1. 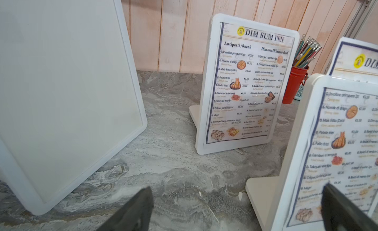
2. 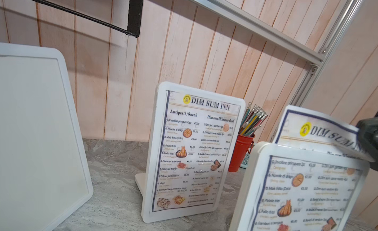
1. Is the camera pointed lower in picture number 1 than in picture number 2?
Yes.
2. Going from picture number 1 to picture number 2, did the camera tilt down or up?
Up.
